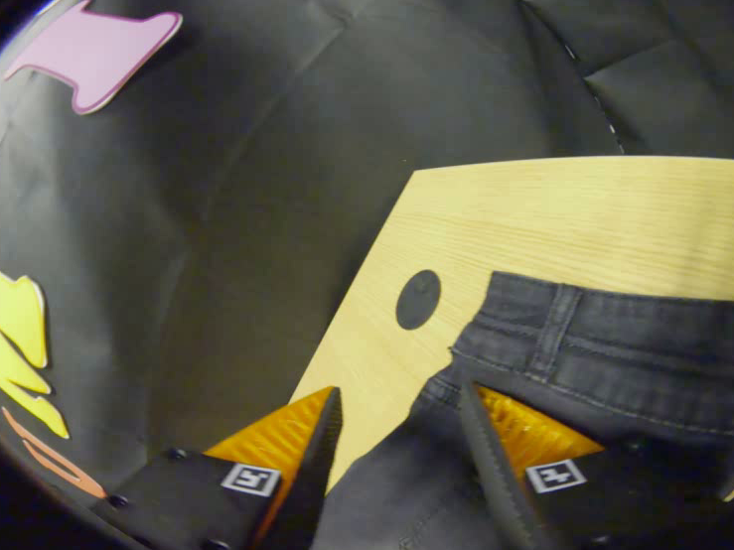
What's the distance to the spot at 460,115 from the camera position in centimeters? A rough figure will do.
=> 36 cm
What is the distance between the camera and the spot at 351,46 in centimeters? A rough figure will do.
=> 30 cm
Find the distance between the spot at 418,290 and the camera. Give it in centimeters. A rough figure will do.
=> 27 cm
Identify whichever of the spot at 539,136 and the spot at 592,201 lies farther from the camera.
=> the spot at 539,136
